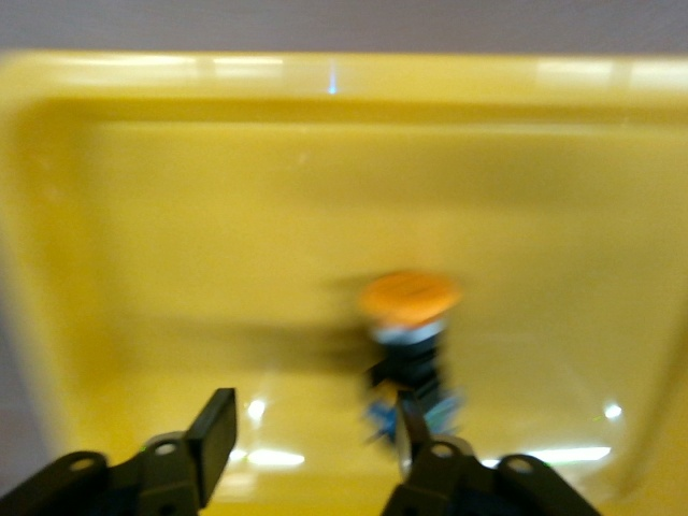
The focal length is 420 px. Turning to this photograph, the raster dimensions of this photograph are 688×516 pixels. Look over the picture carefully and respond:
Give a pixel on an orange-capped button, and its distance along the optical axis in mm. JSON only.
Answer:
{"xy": [409, 324], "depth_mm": 184}

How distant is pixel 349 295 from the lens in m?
0.204

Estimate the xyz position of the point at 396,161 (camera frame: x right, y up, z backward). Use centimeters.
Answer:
(2.1, 4.2, -18.0)

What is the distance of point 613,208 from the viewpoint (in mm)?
188

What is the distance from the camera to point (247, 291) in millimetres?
203

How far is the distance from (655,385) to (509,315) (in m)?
0.099

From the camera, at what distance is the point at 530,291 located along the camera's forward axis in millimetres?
204

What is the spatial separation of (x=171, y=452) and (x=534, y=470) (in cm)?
9.5

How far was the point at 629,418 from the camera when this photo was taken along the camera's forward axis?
236 mm

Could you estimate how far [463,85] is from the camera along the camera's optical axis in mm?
148

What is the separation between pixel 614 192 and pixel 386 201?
4.03 inches

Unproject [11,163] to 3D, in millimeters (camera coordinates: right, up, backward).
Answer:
(-122, 35, -150)

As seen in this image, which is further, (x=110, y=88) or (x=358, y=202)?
(x=358, y=202)

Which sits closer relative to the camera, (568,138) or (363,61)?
(363,61)

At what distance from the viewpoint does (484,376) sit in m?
0.224

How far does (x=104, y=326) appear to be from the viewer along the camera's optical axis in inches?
7.80

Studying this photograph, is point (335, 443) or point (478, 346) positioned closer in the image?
point (478, 346)

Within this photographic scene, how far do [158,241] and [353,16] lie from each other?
0.420 feet
